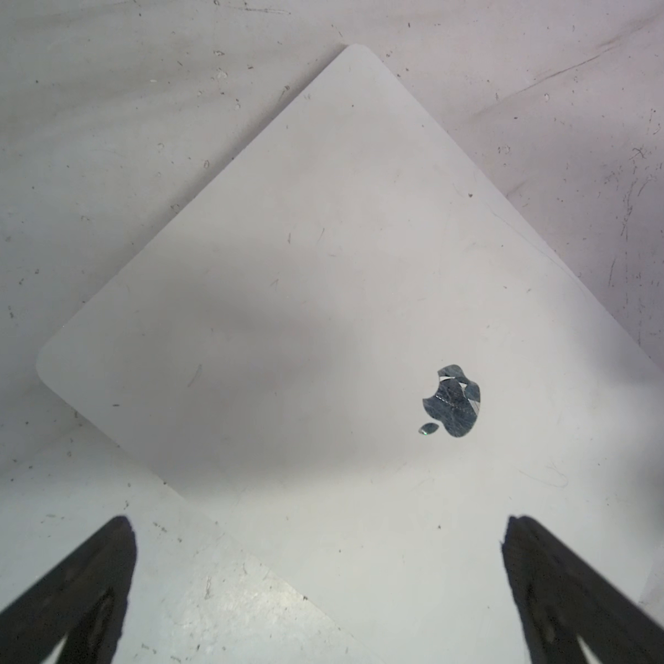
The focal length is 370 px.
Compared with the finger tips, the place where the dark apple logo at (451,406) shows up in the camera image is higher.
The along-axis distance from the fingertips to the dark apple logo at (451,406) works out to 8.6 cm.
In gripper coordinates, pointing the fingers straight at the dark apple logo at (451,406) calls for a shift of 6.2 cm to the right and 2.8 cm down.
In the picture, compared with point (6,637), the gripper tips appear higher.
